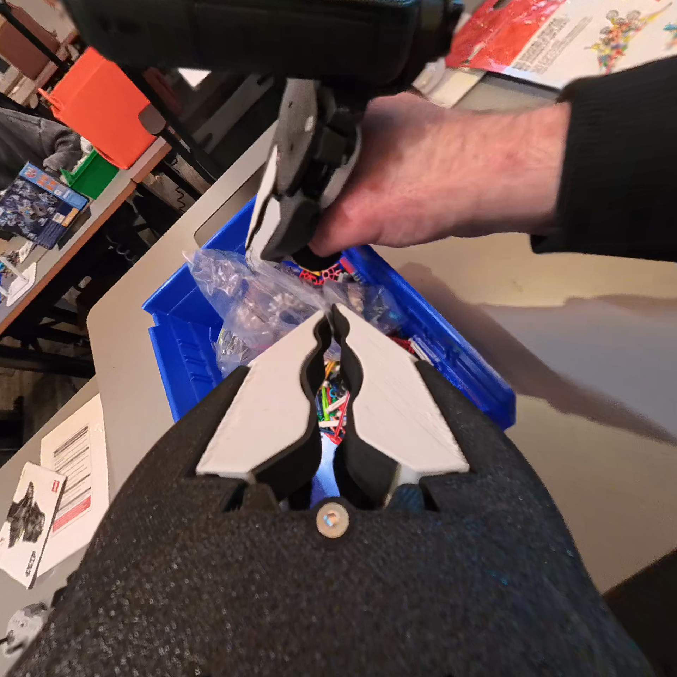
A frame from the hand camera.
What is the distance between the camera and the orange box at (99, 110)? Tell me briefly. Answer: Roughly 1.147m from the viewpoint.
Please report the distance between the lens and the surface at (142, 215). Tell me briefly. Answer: Approximately 1.847m.
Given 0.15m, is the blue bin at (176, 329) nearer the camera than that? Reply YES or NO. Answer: NO
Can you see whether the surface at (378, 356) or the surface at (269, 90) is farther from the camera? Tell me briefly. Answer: I'd go with the surface at (269, 90).
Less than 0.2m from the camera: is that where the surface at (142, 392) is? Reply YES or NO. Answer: NO
